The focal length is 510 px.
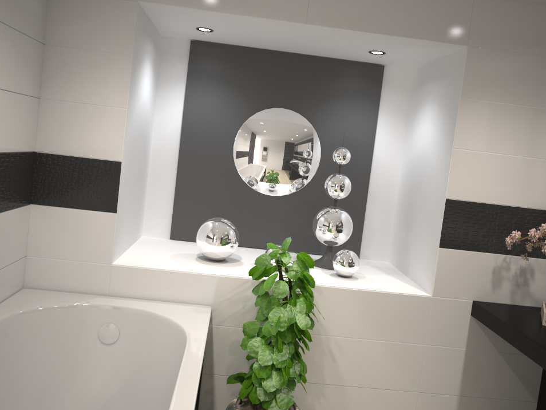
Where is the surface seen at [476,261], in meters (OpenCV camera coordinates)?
(1.15, 0.32, 2.88)

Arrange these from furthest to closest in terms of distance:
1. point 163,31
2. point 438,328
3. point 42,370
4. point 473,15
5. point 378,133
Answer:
point 378,133
point 163,31
point 438,328
point 473,15
point 42,370

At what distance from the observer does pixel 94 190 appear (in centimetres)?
270

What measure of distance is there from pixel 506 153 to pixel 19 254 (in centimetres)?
267

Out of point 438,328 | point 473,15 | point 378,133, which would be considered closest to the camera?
point 473,15

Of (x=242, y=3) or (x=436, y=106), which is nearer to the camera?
(x=242, y=3)

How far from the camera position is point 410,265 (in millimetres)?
3268

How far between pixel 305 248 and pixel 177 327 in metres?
1.39

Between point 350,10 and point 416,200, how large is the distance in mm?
1284

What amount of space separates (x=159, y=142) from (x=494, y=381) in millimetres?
2584

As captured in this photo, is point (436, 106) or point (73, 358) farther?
point (436, 106)

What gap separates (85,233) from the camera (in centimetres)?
272

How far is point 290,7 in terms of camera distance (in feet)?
8.70

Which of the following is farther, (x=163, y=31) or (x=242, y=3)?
(x=163, y=31)

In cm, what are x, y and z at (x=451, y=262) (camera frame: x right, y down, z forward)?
(101, 32, 287)

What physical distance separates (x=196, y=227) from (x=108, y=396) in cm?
130

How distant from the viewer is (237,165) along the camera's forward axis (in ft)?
11.6

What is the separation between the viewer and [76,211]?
2704 mm

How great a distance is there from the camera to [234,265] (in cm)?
306

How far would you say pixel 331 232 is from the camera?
10.5ft

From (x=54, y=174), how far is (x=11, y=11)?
2.75 ft

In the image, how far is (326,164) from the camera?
359 centimetres

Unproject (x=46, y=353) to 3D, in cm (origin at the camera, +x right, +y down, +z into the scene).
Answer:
(-111, 72, 251)
